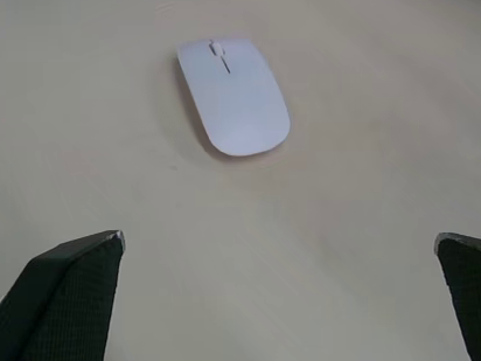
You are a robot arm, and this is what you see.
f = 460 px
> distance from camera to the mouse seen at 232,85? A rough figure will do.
about 31cm
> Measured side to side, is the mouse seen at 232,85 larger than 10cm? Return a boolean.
false
